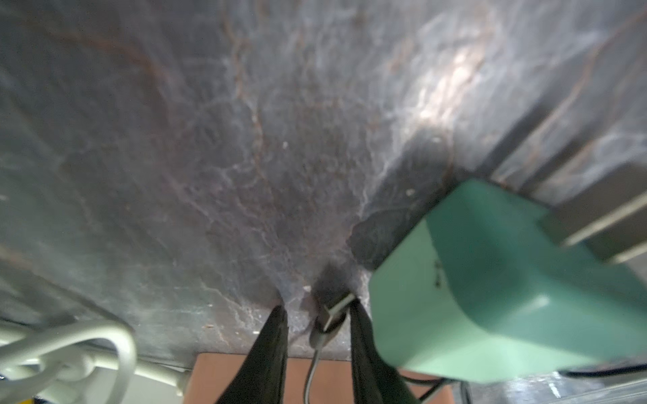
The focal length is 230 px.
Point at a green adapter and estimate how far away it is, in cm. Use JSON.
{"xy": [493, 305], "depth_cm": 4.0}
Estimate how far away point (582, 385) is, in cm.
15.1
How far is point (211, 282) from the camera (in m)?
0.09
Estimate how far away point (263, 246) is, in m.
0.07
